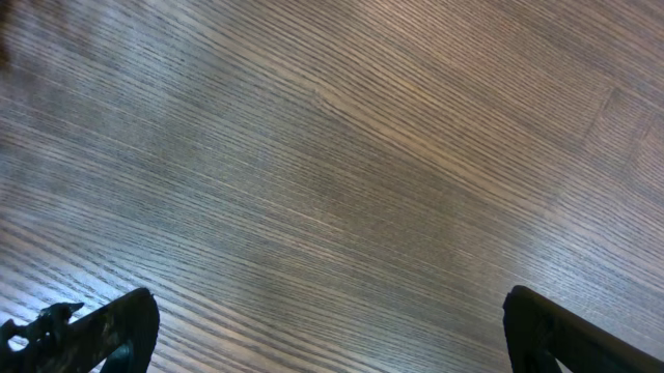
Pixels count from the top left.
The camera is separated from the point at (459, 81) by 197 millimetres.
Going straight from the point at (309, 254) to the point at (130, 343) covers 117 millimetres.
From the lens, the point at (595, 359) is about 63 millimetres away.
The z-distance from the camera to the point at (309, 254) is 193 millimetres.
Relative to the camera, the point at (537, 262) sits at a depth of 215 millimetres.
